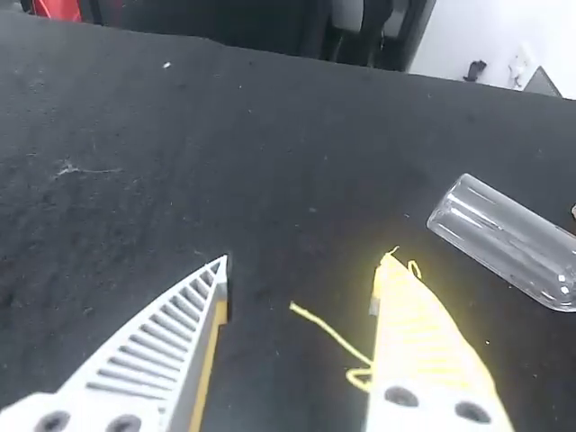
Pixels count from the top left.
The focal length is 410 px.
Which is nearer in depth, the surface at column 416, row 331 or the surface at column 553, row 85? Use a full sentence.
Of the surface at column 416, row 331 and the surface at column 553, row 85, nearest the camera position is the surface at column 416, row 331.
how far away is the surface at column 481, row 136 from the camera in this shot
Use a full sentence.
In this image, the depth of the surface at column 481, row 136 is roughly 35.6 cm.
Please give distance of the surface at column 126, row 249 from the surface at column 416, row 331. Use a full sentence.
Between the surface at column 126, row 249 and the surface at column 416, row 331, the distance is 18.2 cm.
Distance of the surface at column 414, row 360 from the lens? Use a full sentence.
The estimated depth of the surface at column 414, row 360 from the camera is 8.9 cm.
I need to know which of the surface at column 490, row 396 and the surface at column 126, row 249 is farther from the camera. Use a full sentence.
In terms of distance to the camera, between the surface at column 490, row 396 and the surface at column 126, row 249 the larger belongs to the surface at column 126, row 249.
